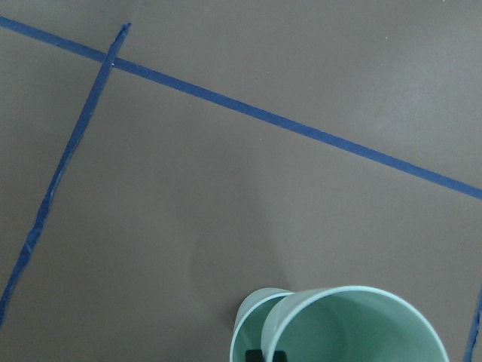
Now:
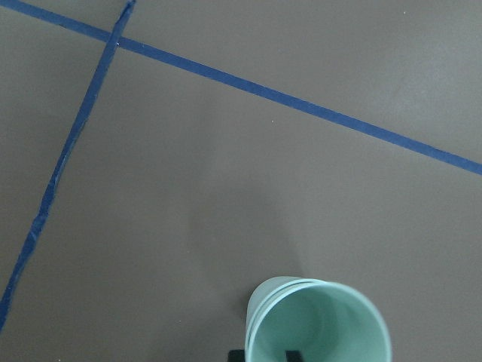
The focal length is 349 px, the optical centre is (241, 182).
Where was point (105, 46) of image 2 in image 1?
[100, 66]
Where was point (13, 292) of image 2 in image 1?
[7, 303]
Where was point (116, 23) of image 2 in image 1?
[111, 44]
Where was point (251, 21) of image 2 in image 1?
[240, 44]
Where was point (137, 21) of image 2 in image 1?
[132, 43]
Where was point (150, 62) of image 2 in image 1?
[144, 82]
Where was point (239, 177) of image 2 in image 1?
[228, 192]
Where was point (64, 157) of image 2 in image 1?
[59, 172]
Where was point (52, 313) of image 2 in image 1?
[45, 324]
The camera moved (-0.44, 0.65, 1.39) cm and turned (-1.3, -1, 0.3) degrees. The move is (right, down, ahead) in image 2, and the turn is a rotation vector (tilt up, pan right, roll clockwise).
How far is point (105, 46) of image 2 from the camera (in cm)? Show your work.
Match in image 1: (100, 66)
Lens distortion: small
Corrected for the turn = (100, 66) rotated by (1.3, 1, -0.3) degrees = (105, 59)
Parallax in y = 59 - 46 = 13 px
Pixels from centre = 59 - 182 = -123 px
Depth = (focal length · move down - pixels from centre · move ahead) / parallax = (349 · 0.65 - (-123) · 1.39) / 13 = (226.85 - (-170.97)) / 13 = 397.82 / 13 = 30.6 cm
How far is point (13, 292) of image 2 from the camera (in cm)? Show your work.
Match in image 1: (7, 303)
Lens distortion: small
Corrected for the turn = (7, 303) rotated by (1.3, 1, -0.3) degrees = (18, 294)
Parallax in x = 18 - 13 = 5 px, too small to triangulate
Depth ≈ 28.5 cm
